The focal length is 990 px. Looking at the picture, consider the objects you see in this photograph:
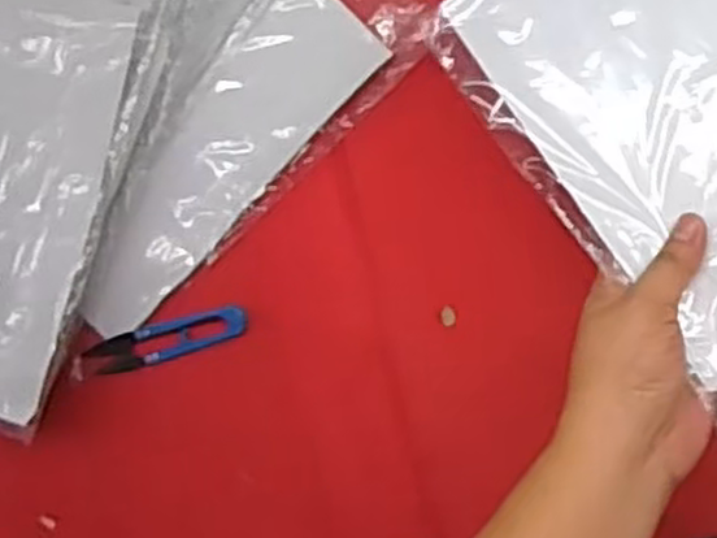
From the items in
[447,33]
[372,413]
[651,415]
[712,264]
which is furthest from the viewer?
[372,413]

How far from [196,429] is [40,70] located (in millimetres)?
241

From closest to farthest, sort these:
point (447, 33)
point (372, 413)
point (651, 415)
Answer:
1. point (651, 415)
2. point (447, 33)
3. point (372, 413)

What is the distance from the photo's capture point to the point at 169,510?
649 millimetres

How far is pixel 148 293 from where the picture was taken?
66.9 centimetres

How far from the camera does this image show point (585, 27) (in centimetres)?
51.9

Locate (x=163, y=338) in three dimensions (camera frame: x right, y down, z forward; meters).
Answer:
(-0.117, 0.041, 0.646)

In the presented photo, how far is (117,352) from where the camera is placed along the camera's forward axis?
66.0 centimetres

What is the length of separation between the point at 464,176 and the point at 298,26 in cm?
14.7

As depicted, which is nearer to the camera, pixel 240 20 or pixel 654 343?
pixel 654 343

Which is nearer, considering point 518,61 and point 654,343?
point 654,343

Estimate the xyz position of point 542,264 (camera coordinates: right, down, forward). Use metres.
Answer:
(0.111, -0.003, 0.586)

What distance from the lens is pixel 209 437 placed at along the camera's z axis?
64.3 centimetres

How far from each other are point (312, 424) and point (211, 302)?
9.9cm

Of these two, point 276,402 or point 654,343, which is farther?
point 276,402

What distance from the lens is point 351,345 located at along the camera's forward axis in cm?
61.5

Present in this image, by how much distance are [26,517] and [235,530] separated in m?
0.137

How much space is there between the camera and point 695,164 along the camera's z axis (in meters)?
0.490

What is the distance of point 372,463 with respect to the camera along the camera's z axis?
612mm

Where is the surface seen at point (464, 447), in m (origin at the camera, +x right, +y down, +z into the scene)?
(0.065, 0.107, 0.602)

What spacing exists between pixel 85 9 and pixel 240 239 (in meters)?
0.169

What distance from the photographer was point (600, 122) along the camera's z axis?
511mm

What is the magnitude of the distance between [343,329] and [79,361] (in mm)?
170
